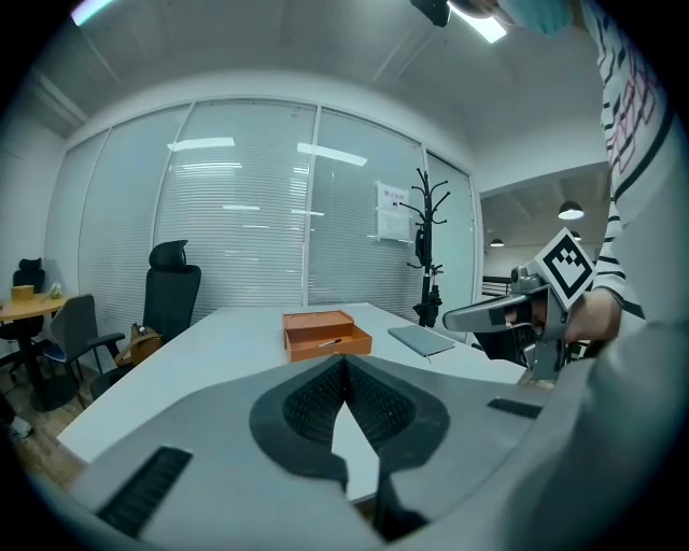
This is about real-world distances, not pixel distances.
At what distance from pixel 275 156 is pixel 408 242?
49.55 inches

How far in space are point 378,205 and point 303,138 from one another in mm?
790

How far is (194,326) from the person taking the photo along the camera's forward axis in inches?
21.56

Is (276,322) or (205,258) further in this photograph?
(205,258)

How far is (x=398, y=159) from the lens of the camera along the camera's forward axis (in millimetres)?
1291

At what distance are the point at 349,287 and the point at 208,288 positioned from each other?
0.97m

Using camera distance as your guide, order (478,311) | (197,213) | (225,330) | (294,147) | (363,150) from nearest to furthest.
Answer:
(478,311) → (225,330) → (197,213) → (294,147) → (363,150)

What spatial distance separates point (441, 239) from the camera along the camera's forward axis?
5.043 feet

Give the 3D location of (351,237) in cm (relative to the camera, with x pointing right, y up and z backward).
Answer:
(6.3, 28.5, -118.0)

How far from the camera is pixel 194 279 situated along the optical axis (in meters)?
0.65

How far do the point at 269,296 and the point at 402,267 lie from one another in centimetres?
106.4

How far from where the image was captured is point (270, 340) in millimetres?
530

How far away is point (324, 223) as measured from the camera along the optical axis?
110.8 centimetres

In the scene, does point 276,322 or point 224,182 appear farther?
point 224,182

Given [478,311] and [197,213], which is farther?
[197,213]

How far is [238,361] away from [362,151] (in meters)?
1.58

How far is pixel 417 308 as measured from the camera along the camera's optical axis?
1061 millimetres

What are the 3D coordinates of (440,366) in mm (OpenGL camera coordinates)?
(271, -252, -377)

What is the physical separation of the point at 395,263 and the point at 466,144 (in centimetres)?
243.8

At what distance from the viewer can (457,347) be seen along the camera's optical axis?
474 millimetres

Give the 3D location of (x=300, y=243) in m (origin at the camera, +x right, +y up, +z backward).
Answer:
(-0.280, 0.214, -1.053)

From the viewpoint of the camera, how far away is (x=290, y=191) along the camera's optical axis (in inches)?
39.59

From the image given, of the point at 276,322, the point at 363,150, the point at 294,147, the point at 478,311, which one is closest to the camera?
the point at 478,311
